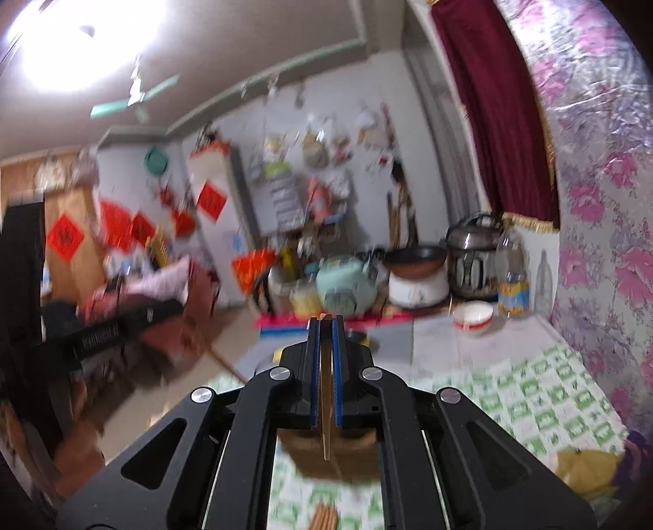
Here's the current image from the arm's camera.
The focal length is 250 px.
Operator: Under 130 centimetres from the camera, the red-and-white bowl at x=474, y=318?
Robot: Yes
Operator: how far away is pixel x=192, y=81 from the camera in this shot
(Unit: centimetres) Roughly is fine. Don't use digits.
Robot: One hundred fifty-one centimetres
Operator: What depth would a depth sensor at the camera report for pixel x=274, y=189 (centimetres)? Roughly is fine. Don't use digits.
Robot: Two hundred thirteen centimetres
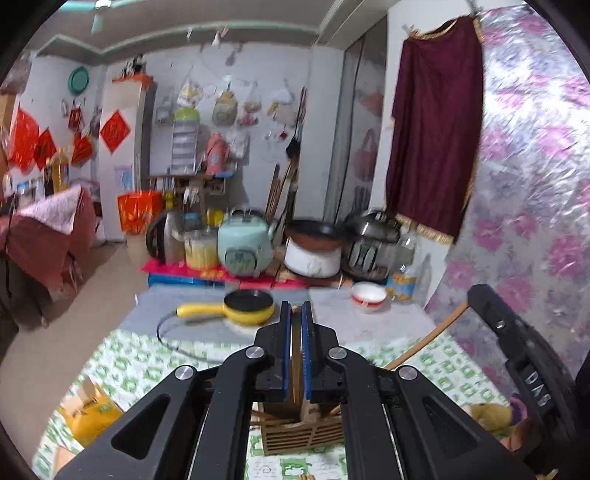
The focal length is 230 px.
Operator: Under 120 centimetres from the camera, pixel x=461, y=244?
Robot: Yes
Operator: how far away is pixel x=284, y=445 from the camera in this shot
(Unit: centimetres) Roughly is fine. Don't use digits.
Robot: Twenty-four centimetres
Operator: What depth would a depth sensor at the camera report for pixel x=340, y=212 (centimetres)? Roughly is fine. Don't use digits.
Robot: Two hundred thirty-seven centimetres
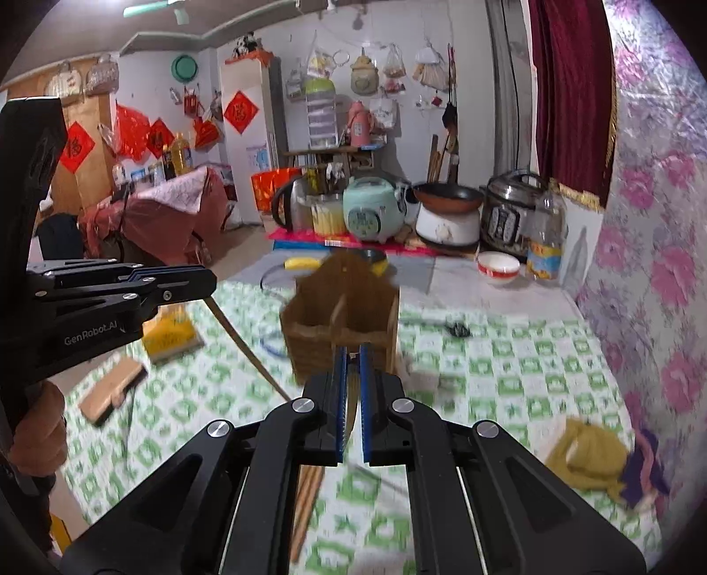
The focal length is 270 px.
Operator: Under 23 centimetres from the camera, pixel x=305, y=276?
Robot: No
Operator: how far away is pixel x=418, y=71 from the camera in this shot
(Unit: centimetres) Roughly is fine. Don't use digits.
Robot: One hundred seventy-two centimetres
Operator: What depth would a depth sensor at the camera report for pixel x=424, y=353 (centimetres)? Roughly is fine. Don't use digits.
Robot: Forty-four centimetres
